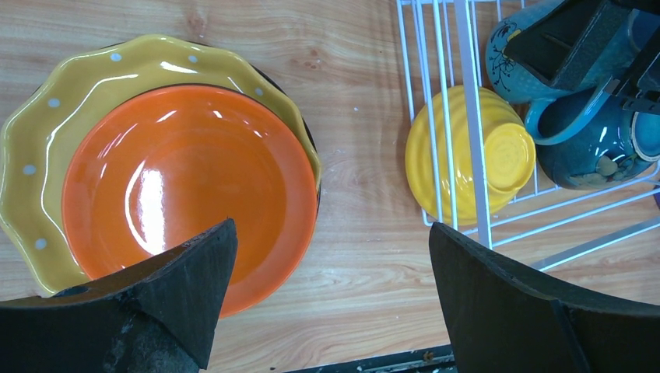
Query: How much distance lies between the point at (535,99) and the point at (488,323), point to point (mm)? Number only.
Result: 266
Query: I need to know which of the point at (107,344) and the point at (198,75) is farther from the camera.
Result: point at (198,75)
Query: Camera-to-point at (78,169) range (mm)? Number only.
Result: 189
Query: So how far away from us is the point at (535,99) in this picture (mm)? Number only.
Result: 292
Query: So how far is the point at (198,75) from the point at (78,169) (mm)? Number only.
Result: 94
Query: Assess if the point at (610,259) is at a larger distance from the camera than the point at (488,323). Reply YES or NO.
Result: YES
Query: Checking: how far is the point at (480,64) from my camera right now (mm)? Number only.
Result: 311
